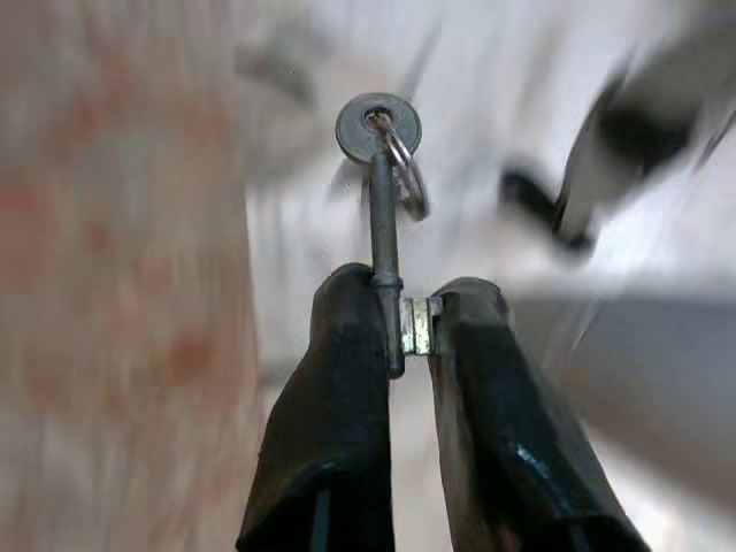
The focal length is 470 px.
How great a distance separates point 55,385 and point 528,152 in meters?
0.736

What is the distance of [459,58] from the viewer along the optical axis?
80.1 centimetres

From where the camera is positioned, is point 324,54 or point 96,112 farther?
point 324,54

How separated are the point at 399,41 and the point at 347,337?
0.855m

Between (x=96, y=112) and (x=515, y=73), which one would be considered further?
(x=515, y=73)

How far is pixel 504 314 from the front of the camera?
0.259 ft

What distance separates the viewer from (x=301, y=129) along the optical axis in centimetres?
82.1

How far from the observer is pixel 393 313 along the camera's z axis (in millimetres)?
91

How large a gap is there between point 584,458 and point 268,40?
92.0cm

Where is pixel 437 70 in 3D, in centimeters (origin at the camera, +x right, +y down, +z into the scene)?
(12.0, -36.2, 80.3)

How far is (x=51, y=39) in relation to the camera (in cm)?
28.4

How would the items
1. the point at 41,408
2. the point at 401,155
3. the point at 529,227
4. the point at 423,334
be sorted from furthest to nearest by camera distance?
1. the point at 529,227
2. the point at 41,408
3. the point at 401,155
4. the point at 423,334

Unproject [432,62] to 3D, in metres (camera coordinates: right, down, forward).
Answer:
(0.112, -0.377, 0.804)

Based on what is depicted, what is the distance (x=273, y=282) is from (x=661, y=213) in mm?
656

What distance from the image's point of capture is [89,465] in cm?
27.3

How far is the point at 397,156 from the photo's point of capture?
0.356 ft

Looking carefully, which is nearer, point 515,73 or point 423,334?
point 423,334

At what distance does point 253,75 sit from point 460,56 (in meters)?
0.369

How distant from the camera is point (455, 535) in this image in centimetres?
7.1

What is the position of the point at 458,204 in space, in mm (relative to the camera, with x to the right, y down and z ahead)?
(152, -126, 787)

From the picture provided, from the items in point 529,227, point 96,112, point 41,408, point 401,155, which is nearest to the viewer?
point 401,155

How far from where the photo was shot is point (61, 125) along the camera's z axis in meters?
0.284

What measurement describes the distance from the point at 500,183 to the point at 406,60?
0.273 metres
